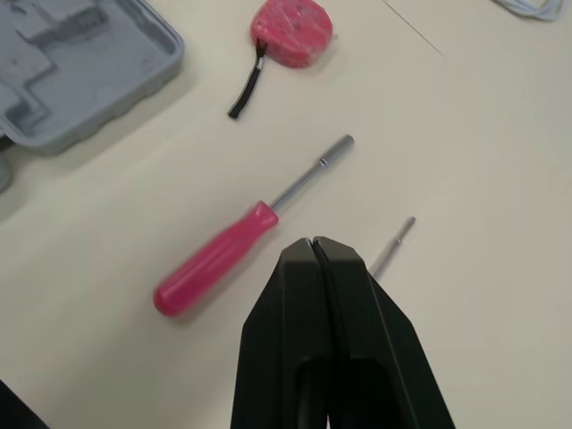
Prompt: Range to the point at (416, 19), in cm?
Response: approximately 33.7 centimetres

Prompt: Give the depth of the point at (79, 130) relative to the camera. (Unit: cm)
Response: approximately 20.4 centimetres

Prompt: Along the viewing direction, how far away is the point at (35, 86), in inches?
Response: approximately 8.3 inches

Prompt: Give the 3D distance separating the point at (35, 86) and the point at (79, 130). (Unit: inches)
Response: approximately 1.7 inches

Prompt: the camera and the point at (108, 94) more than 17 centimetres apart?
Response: yep

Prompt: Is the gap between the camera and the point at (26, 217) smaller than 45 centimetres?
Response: yep

